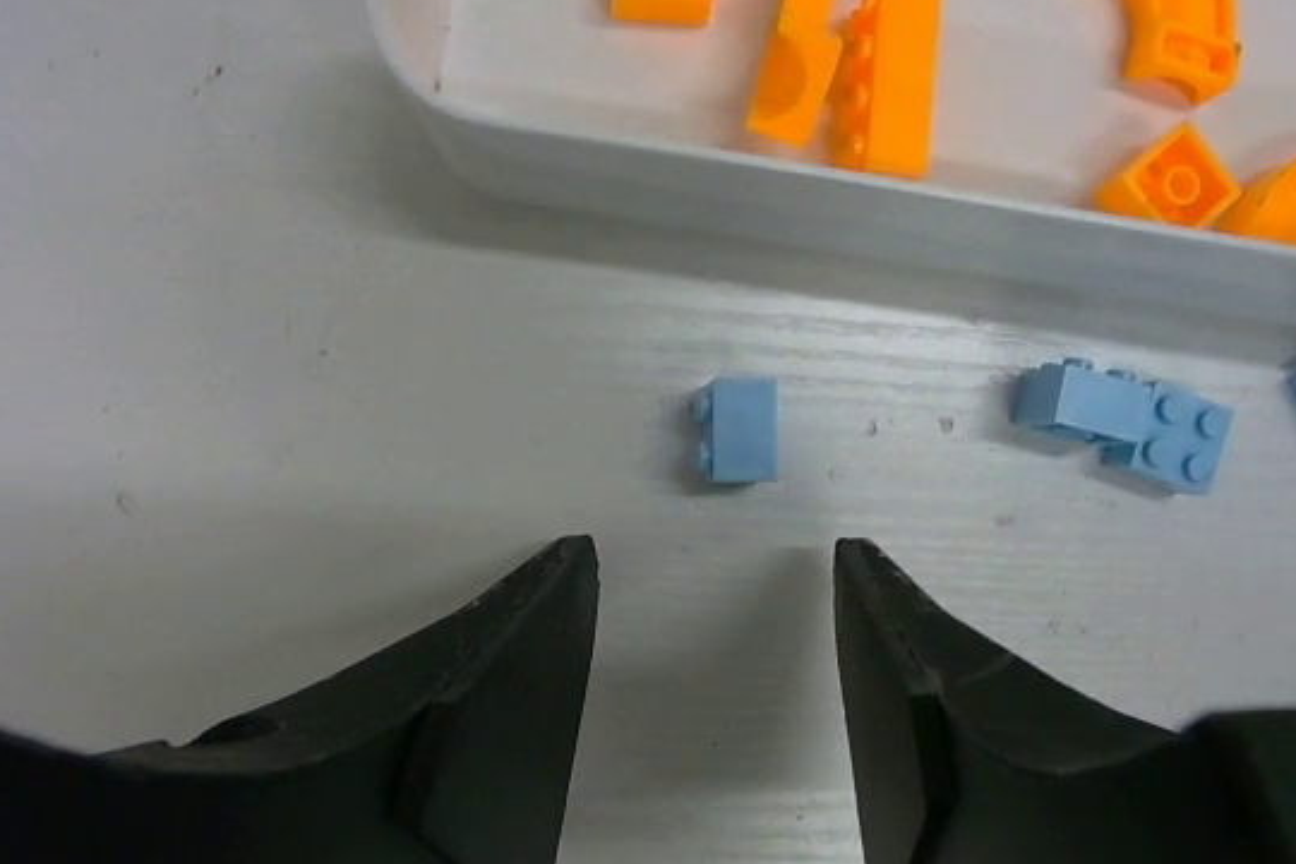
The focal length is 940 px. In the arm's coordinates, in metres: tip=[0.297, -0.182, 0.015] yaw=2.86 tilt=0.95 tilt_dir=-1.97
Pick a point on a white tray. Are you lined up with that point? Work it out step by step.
White tray: pixel (558, 106)
Going straight down, the gripper lands at: (721, 554)
Error right in the picture ≈ -0.026 m
Error up in the picture ≈ 0.074 m
Picture right, in the arm's axes = (cos(yaw), sin(yaw)) = (cos(2.86), sin(2.86)) = (-0.961, 0.278)
Picture up, in the arm's axes = (-sin(yaw), cos(yaw)) = (-0.278, -0.961)
Move = error right × picture right + error up × picture up = -0.026 × (-0.961, 0.278) + 0.074 × (-0.278, -0.961) = (0.004, -0.078) m
Target = tip + move = (0.297, -0.182) + (0.004, -0.078) = (0.301, -0.260) m
Length of the move = √(0.004² + (-0.078)²) = 0.078 m
Lined up (within 0.02 m)? 0.078 ≥ 0.02, so no
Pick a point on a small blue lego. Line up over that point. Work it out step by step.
Small blue lego: pixel (735, 406)
Going straight down, the gripper lands at: (721, 554)
Error right in the picture ≈ 0.001 m
Error up in the picture ≈ 0.023 m
Picture right, in the arm's axes = (cos(yaw), sin(yaw)) = (cos(2.86), sin(2.86)) = (-0.961, 0.278)
Picture up, in the arm's axes = (-sin(yaw), cos(yaw)) = (-0.278, -0.961)
Move = error right × picture right + error up × picture up = 0.001 × (-0.961, 0.278) + 0.023 × (-0.278, -0.961) = (-0.007, -0.022) m
Target = tip + move = (0.297, -0.182) + (-0.007, -0.022) = (0.290, -0.204) m
Length of the move = √((-0.007)² + (-0.022)²) = 0.023 m
Lined up already (within 0.02 m)? 0.023 ≥ 0.02, so no
